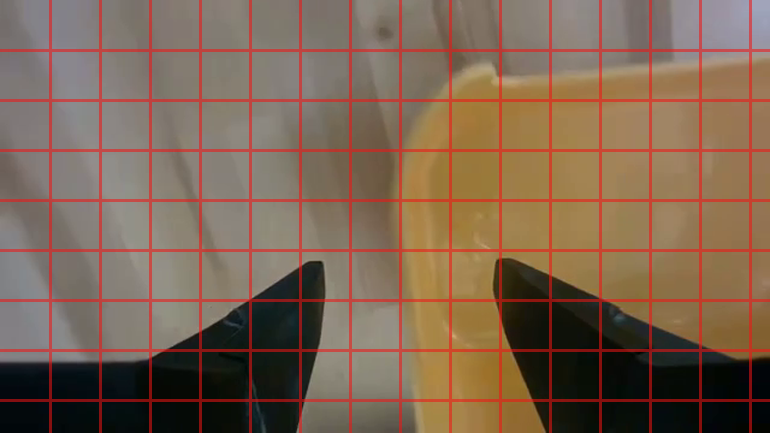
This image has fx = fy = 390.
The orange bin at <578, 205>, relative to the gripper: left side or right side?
Right

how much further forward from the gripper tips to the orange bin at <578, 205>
7.5 centimeters

